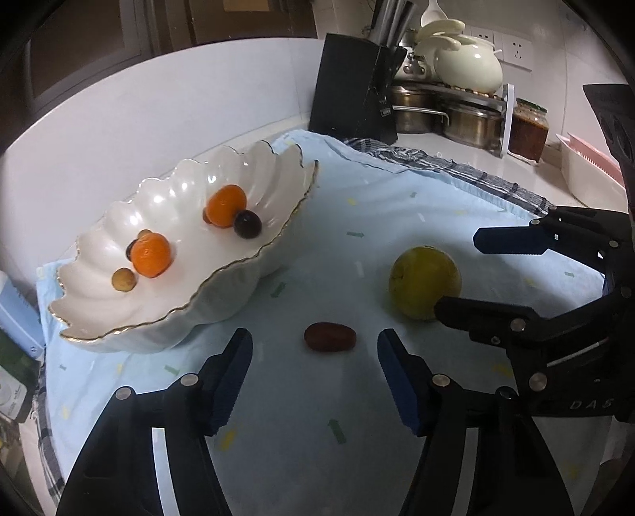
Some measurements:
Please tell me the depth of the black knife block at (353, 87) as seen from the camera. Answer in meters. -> about 0.327 m
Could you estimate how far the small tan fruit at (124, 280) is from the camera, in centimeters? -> about 19.0 cm
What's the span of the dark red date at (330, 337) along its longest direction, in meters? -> about 0.033 m
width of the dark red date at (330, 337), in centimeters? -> about 1.9 cm
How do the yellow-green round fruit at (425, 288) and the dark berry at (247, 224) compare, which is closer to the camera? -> the yellow-green round fruit
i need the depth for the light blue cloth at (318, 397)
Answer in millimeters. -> about 127 mm
